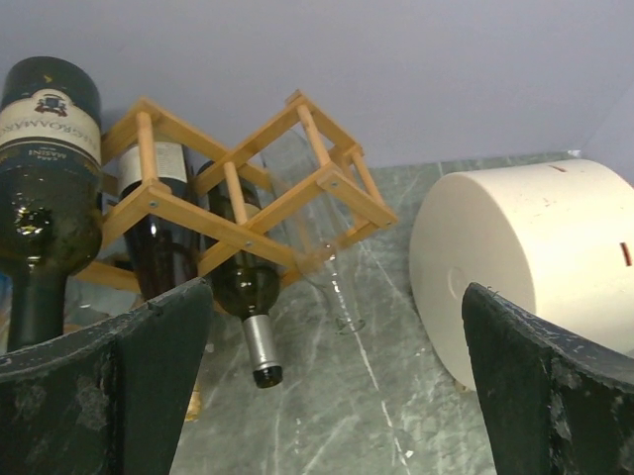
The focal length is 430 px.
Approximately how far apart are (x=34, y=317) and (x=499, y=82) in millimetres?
698

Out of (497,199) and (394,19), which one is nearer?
(497,199)

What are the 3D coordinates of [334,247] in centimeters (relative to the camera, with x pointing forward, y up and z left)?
(42.7, -1.0, -1.8)

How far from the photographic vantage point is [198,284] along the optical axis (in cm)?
14.2

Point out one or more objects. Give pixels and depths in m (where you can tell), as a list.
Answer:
- clear bottle (316, 237)
- dark labelled bottle (39, 168): 0.322 m
- silver capsule (261, 343): 0.432 m

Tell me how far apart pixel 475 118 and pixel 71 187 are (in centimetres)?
63.8

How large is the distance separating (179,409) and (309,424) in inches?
15.13

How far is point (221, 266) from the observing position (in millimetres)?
466

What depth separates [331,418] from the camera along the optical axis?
0.481m

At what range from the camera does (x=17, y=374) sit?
7.3 cm

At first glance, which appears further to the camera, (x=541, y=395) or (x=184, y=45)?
(x=184, y=45)

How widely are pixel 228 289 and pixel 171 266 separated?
0.078 metres

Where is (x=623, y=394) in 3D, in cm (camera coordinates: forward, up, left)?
(5.7, -2.2, -4.4)

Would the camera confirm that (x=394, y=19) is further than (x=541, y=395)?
Yes

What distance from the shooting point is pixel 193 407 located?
1.123ft

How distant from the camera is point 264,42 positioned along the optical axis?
53.5 cm

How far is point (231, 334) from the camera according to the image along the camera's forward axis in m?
0.530

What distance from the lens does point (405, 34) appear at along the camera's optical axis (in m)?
0.573
